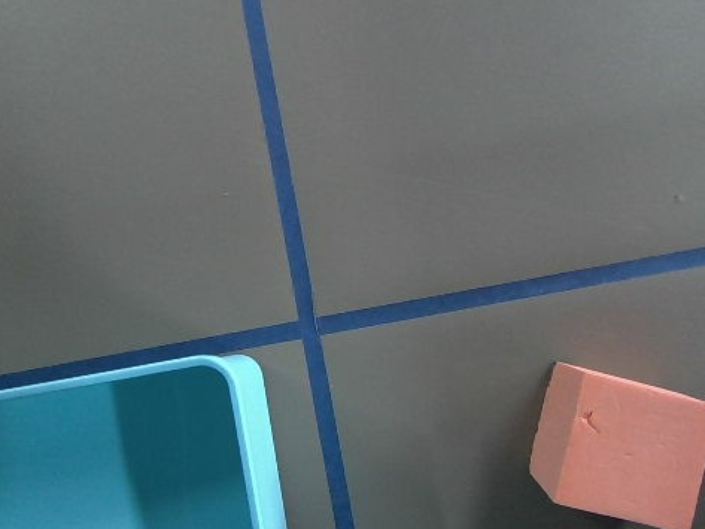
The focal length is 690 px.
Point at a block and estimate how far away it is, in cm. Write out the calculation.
Position in the image: (620, 444)
Endpoints: (538, 427), (704, 469)
Apparent size = √((704 - 538)² + (469 - 427)²) = 171 px
Actual size ≈ 7.9 cm
Depth = focal length × actual size / apparent size = 690 × 7.9 / 171 = 31.9 cm
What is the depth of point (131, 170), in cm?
37.3
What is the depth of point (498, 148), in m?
0.37
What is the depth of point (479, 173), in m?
0.37
